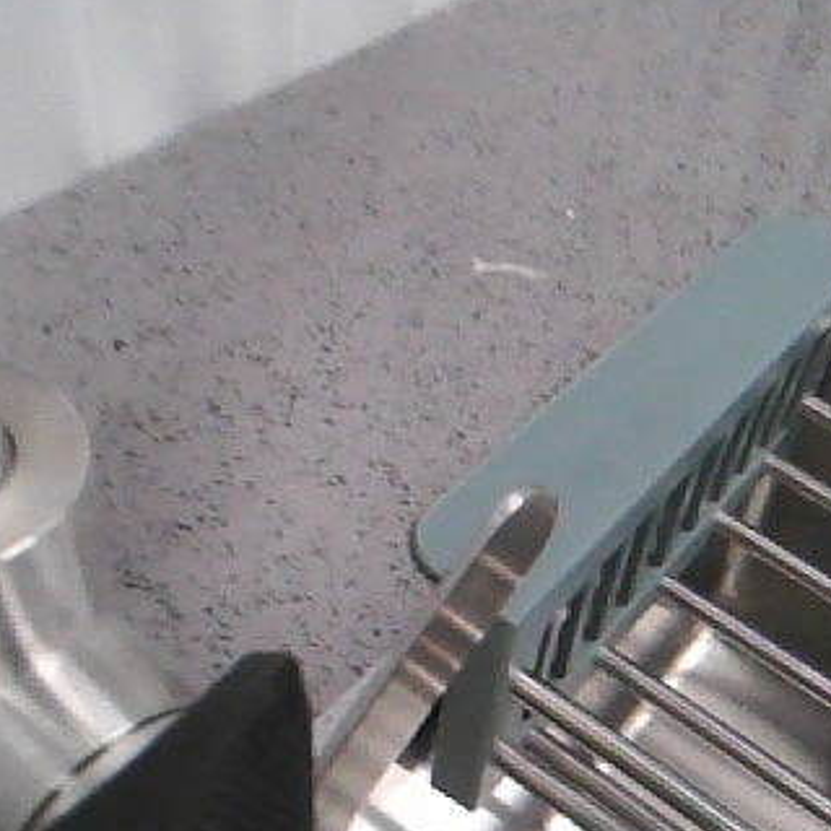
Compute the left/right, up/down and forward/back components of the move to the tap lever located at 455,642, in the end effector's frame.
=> 0.7 inches to the left, then 1.1 inches down, then 2.7 inches forward
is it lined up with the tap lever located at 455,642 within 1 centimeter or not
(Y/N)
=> N
